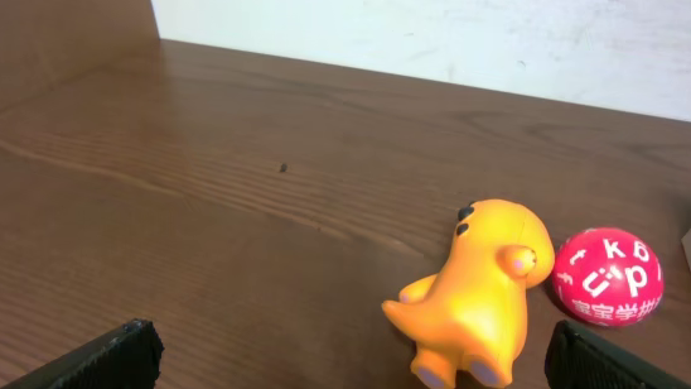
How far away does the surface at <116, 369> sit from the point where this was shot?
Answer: That's 81 millimetres.
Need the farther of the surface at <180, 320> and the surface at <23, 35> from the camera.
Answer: It would be the surface at <23, 35>.
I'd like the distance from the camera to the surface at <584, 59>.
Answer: It's about 517 millimetres away.
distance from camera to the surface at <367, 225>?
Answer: The surface at <367, 225> sits about 349 millimetres away.
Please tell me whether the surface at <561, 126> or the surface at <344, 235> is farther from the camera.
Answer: I think the surface at <561, 126>.
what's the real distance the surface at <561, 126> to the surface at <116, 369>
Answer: The distance is about 534 millimetres.
